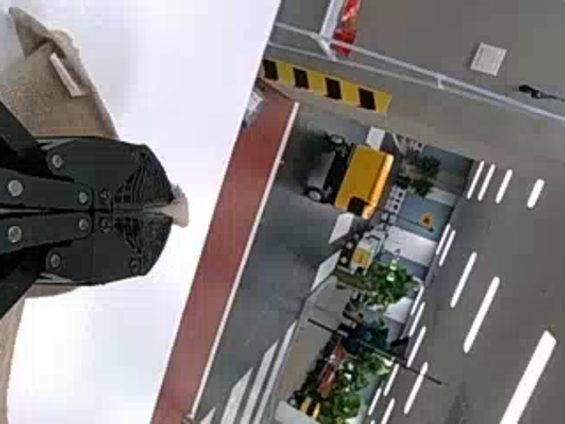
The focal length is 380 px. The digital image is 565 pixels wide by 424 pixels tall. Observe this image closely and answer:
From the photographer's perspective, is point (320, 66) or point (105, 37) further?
point (320, 66)

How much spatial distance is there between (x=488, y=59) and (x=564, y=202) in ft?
11.77

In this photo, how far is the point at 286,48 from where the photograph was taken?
202.2cm

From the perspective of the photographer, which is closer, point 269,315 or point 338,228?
point 269,315

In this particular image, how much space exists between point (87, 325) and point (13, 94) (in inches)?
11.03

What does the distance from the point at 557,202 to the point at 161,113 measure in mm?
5409

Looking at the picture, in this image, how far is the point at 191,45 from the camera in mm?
442

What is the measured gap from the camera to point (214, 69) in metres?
0.50

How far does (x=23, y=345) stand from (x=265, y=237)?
3239mm

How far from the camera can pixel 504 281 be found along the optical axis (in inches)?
210.22

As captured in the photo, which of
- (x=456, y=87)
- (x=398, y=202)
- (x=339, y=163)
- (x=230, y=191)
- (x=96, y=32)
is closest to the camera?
(x=96, y=32)

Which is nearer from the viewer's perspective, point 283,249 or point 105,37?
point 105,37

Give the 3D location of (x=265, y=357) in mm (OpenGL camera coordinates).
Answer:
(-232, -2068, -5440)

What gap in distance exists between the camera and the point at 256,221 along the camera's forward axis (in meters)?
3.26

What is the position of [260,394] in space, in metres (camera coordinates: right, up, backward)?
(-0.339, -2.861, -5.994)

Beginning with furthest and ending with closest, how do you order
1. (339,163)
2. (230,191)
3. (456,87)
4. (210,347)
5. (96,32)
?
(339,163) > (210,347) > (230,191) > (456,87) > (96,32)

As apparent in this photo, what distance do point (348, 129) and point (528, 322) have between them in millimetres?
3072

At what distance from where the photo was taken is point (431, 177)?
14.14 meters

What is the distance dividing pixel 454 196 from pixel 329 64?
13592 mm

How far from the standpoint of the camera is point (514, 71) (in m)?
1.68

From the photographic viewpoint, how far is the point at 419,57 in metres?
1.82

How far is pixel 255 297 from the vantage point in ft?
13.09

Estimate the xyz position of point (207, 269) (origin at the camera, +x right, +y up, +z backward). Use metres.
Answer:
(-0.524, -0.404, -2.719)
